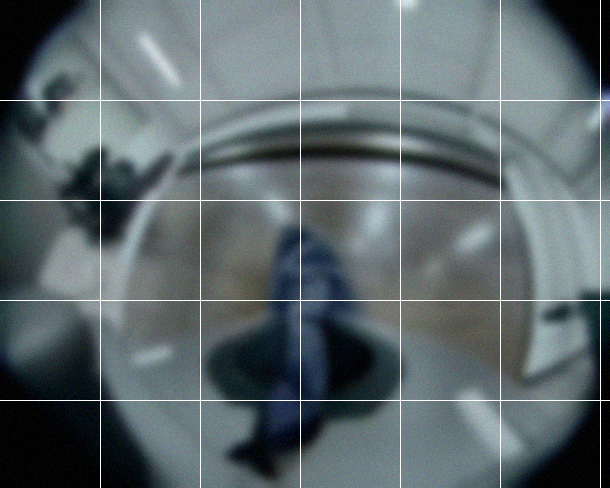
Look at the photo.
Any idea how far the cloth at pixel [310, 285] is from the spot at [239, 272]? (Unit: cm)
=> Approx. 8.8 centimetres
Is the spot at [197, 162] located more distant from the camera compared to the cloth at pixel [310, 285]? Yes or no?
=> Yes
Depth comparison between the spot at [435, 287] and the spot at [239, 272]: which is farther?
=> The spot at [239, 272]
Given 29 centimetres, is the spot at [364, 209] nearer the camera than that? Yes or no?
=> Yes
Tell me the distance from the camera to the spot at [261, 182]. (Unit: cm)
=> Approx. 18.5 centimetres
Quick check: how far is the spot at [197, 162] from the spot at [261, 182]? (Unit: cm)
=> Approx. 26.5 centimetres
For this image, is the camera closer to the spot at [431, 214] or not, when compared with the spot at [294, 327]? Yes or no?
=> No
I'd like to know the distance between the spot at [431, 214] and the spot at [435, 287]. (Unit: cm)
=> Approx. 6.9 centimetres
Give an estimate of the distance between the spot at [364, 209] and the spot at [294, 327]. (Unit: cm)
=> Approx. 11.9 centimetres
